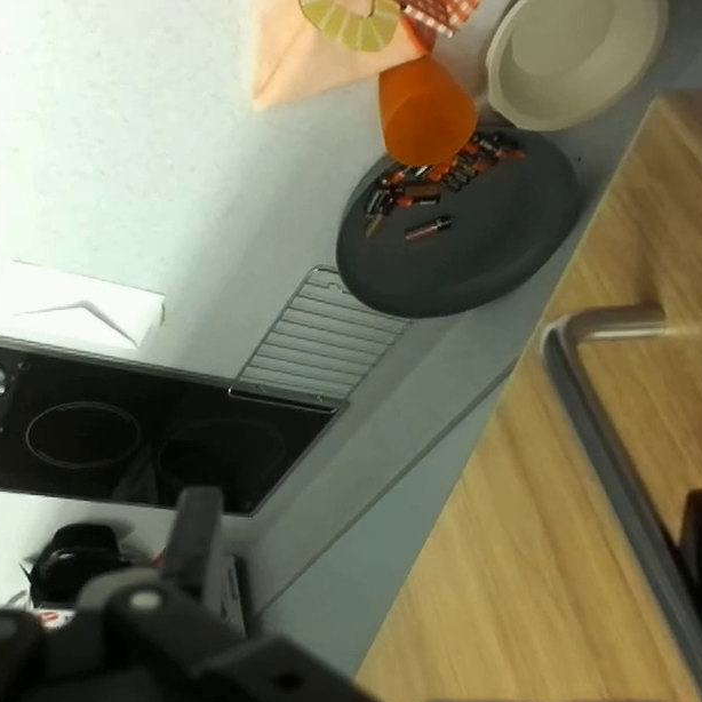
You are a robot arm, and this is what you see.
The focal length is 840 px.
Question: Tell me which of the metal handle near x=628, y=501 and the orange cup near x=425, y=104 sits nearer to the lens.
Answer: metal handle

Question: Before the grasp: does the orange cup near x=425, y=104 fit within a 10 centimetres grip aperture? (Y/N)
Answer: Y

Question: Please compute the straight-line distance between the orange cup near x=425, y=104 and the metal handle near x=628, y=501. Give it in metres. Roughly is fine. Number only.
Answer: 0.61

